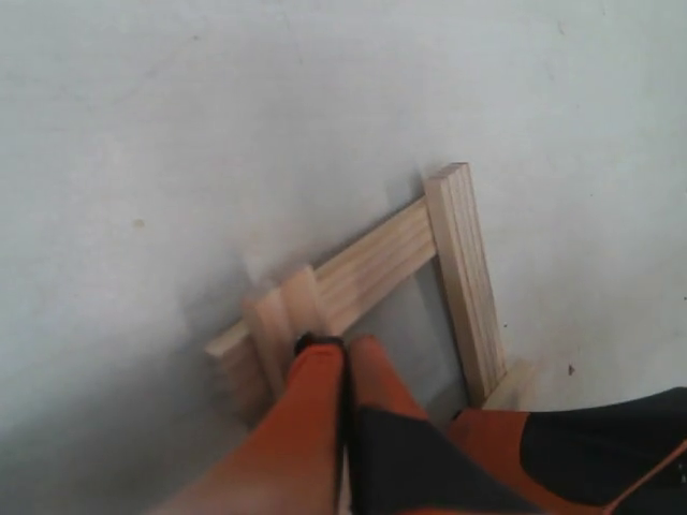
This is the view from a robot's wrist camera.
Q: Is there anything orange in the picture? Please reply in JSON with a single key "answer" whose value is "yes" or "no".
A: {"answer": "yes"}
Q: distance from camera to the spot at [170, 337] (inches)? A rough figure will do. Return JSON.
A: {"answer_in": 5}
Q: Please determine whether the spot at [626, 150] is closer to the camera than the spot at pixel [281, 323]. Return JSON.
A: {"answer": false}
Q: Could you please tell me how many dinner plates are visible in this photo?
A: There are no dinner plates visible in this photo.
Q: Please compute the straight-line distance between the spot at [159, 24] and the spot at [170, 337]. (Unit: inches) A rough figure will do. Return JSON.
A: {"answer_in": 3}
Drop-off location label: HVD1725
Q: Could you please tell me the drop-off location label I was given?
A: HVD1725
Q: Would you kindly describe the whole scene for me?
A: Several pale wooden pieces lie on a light, slightly marked surface, some resting against or across one another. Orange and black gripper parts come in from the bottom of the view, and the area near them is somewhat blurred.
Q: Distance of the spot at [633, 484] from the lens (inches)? A rough figure will do. Return JSON.
A: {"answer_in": 5}
